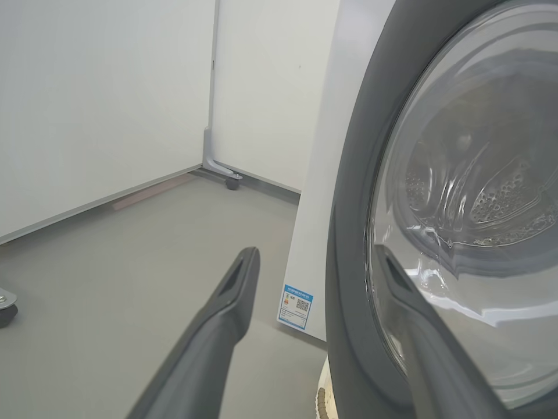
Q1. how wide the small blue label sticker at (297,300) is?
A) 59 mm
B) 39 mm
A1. A

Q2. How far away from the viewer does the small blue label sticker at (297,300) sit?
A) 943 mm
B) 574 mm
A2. B

